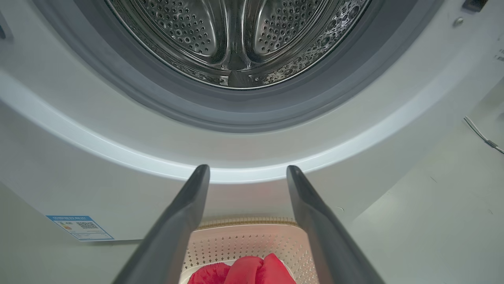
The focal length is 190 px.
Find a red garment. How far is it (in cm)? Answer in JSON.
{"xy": [252, 270], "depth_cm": 28.5}
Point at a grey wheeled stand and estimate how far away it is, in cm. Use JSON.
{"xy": [152, 265], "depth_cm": 5.4}
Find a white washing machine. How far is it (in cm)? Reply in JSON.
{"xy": [156, 87], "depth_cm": 17.5}
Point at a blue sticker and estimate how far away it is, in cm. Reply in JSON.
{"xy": [83, 228], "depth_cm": 29.3}
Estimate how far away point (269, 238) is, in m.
0.31
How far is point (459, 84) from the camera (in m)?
0.18
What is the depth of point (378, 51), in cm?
17.1
